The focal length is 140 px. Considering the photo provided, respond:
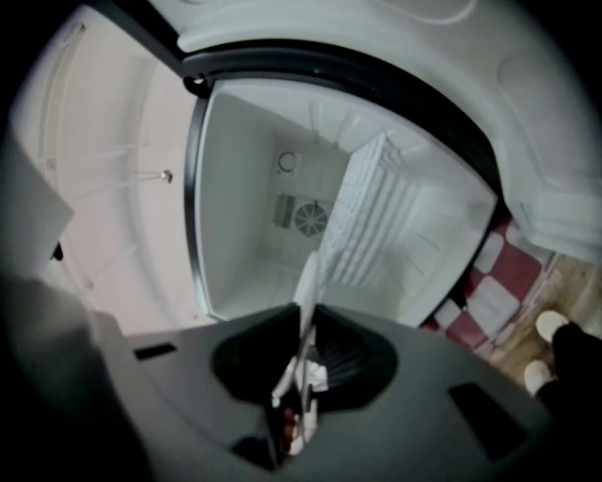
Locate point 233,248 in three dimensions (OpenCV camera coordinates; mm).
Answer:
(-142, 22, 267)

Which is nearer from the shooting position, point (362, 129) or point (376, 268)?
point (362, 129)

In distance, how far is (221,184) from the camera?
6.85 inches

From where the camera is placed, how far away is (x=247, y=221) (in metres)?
0.296

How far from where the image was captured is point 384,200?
12.78 inches

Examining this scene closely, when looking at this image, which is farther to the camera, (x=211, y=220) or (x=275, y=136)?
(x=275, y=136)

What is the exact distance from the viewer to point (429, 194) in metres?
0.261

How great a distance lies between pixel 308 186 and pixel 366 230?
7.46 inches

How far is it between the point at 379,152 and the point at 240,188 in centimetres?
21.6

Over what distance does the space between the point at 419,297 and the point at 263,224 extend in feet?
1.333

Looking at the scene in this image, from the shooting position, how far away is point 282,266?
0.416m

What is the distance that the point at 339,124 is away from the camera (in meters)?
0.151

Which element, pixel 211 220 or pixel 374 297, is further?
pixel 374 297

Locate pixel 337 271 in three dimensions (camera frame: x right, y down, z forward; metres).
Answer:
(0.100, 0.105, 0.417)

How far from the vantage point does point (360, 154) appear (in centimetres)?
20.4

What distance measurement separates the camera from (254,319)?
0.075 metres

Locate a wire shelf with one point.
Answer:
(376, 221)

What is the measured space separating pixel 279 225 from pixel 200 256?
0.714 feet
